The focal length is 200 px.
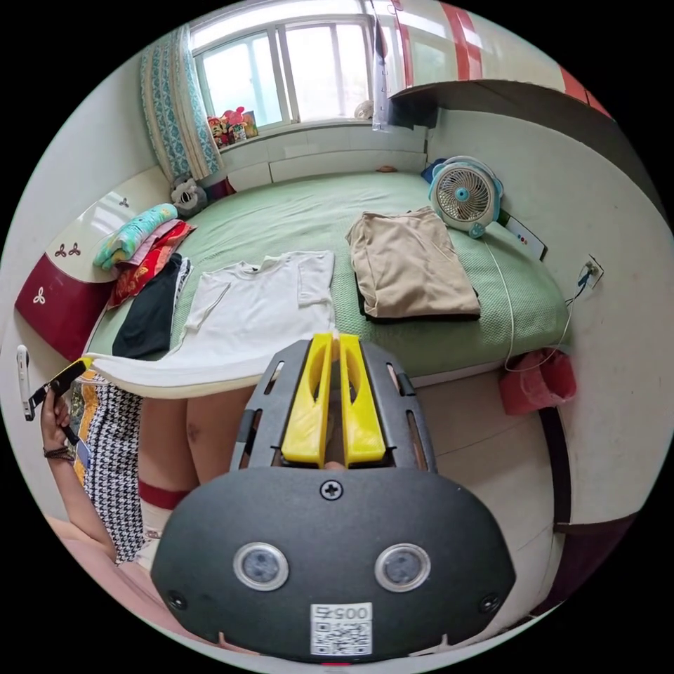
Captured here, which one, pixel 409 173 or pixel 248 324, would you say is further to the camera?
pixel 409 173

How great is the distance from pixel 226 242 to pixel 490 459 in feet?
5.156

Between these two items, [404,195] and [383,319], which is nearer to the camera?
[383,319]

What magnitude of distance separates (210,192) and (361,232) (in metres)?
1.777

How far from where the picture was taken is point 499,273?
0.500 meters

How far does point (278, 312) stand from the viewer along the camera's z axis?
49.3 centimetres

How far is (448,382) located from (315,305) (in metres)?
0.767

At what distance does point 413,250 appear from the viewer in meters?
0.431

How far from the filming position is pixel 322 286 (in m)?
0.525

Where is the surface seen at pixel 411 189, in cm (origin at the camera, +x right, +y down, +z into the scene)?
(44.2, -94.0, 96.1)

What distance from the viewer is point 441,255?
448mm

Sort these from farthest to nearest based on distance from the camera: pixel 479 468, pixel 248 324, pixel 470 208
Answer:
pixel 479 468 → pixel 470 208 → pixel 248 324

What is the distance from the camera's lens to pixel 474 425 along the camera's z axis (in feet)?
2.434

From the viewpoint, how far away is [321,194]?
1000mm

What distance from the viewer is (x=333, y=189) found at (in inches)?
40.57

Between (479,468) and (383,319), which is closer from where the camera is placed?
(383,319)

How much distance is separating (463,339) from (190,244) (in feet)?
4.423

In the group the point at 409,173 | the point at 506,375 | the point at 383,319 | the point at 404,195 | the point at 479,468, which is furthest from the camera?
the point at 409,173

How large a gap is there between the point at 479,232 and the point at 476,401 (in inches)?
29.83

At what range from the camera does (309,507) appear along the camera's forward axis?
0.041 metres

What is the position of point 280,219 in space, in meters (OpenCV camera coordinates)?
(-0.283, -0.584, 0.812)

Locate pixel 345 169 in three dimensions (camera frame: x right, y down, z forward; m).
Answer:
(0.051, -1.461, 1.297)

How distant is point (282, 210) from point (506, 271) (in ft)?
3.493
